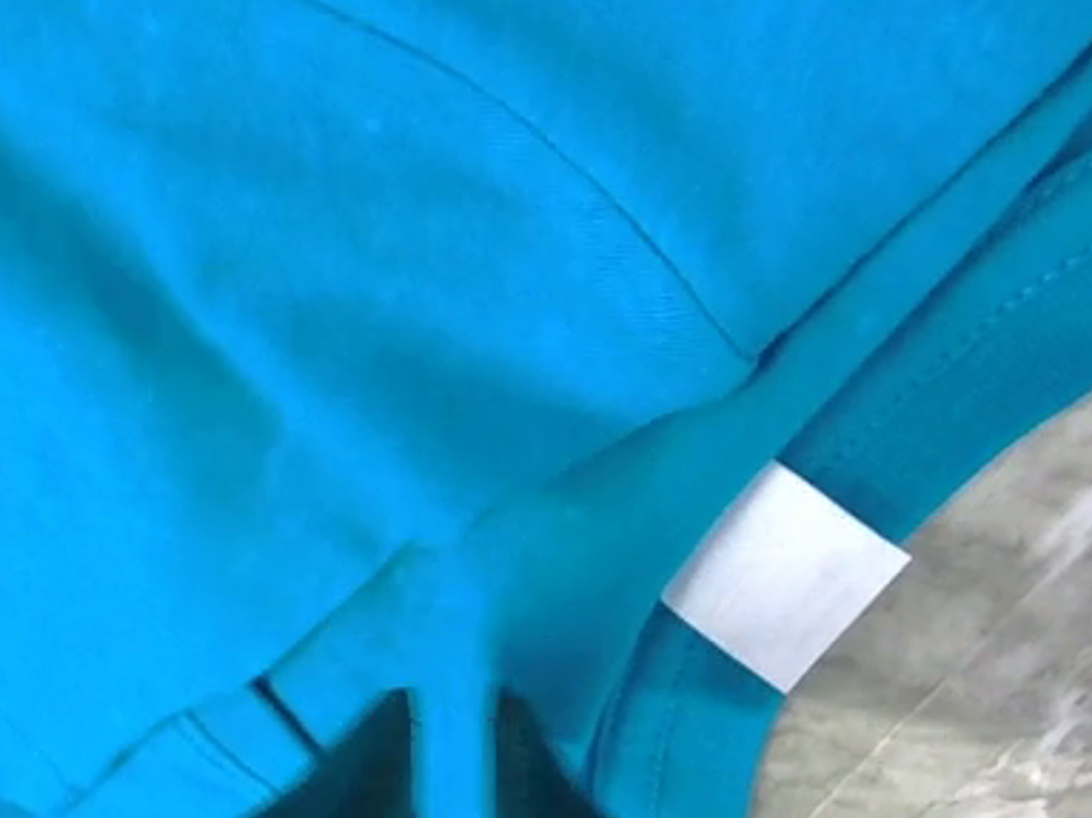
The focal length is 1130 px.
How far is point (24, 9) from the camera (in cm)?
12.9
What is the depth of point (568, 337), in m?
0.132
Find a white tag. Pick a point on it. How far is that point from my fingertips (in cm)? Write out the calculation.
Where the fingertips would meet: pixel (450, 717), depth: about 14.9 cm
White tag: pixel (788, 568), depth: about 14.4 cm
Forward = object depth - fingertip depth = 14.4 - 14.9 = -0.5 cm
Right of the fingertips: about 4.3 cm
Down from the fingertips: about -2.0 cm
Total distance = sqrt(forward^2 + right^2 + down^2) = sqrt((-0.5)^2 + 4.3^2 + (-2.0)^2) = 4.8 cm
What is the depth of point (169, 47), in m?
0.128
